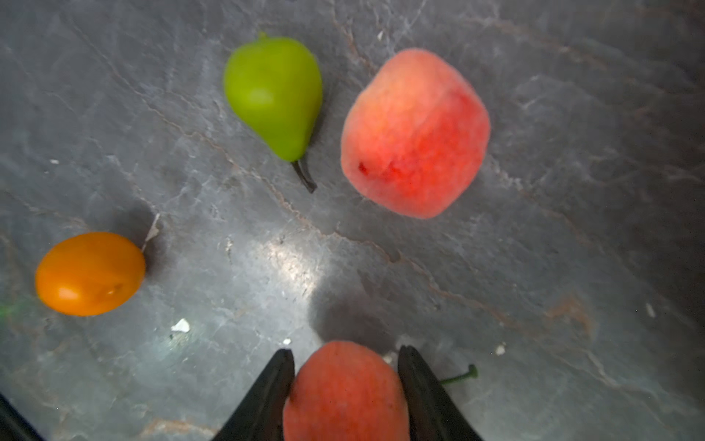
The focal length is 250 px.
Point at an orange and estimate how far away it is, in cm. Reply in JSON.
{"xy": [89, 276], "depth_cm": 9.6}
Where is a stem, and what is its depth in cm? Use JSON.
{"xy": [302, 173], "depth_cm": 9.9}
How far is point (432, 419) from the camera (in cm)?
6.1
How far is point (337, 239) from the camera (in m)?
0.10
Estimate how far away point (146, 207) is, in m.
0.12
